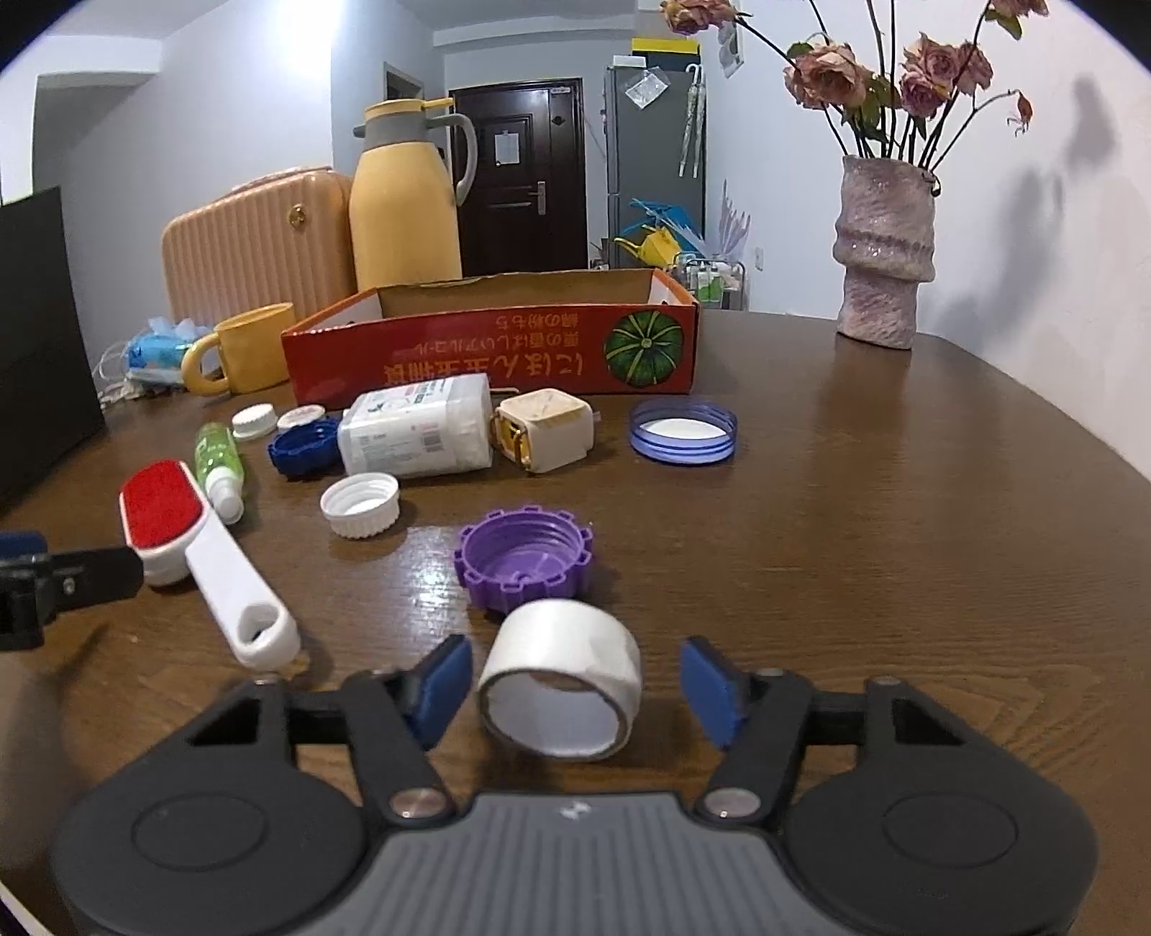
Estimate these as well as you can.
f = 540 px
Question: In the camera image, is the green bottle up or down from the white tape roll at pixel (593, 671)?
Answer: Up

Question: If the green bottle were pushed to the white tape roll, would it move closer to the viewer or farther from the viewer?
Answer: Closer

Question: As the image shows it, is the white tape roll left or right of the green bottle?
Answer: Right

Question: Is the white tape roll narrow enough to fit between fingers that open to 3 centimeters?
Answer: No

